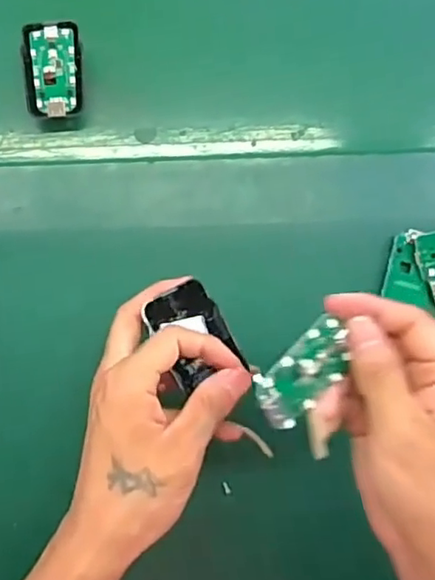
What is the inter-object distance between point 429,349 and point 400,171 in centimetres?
17.3

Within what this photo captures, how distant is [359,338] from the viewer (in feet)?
1.088

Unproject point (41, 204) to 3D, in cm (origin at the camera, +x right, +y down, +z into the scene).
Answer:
(-12.7, -6.3, 40.0)

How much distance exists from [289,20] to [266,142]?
30.7 cm

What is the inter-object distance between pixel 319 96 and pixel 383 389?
47.2 centimetres

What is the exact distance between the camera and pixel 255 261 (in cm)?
44.2

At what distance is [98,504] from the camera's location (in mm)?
309

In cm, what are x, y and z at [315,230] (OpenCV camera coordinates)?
(6.8, -4.8, 43.9)

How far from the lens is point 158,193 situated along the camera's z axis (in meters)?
0.415

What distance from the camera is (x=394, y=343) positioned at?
33.4 centimetres

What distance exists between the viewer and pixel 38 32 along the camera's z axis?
38.8cm

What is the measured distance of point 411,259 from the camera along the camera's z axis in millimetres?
437

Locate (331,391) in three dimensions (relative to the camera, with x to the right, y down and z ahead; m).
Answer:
(0.055, 0.048, 0.328)

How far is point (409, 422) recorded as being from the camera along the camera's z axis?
1.043 ft

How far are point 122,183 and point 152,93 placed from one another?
0.344m

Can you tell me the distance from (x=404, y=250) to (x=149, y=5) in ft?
1.437

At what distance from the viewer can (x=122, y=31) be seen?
0.670 meters

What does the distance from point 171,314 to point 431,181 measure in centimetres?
22.9
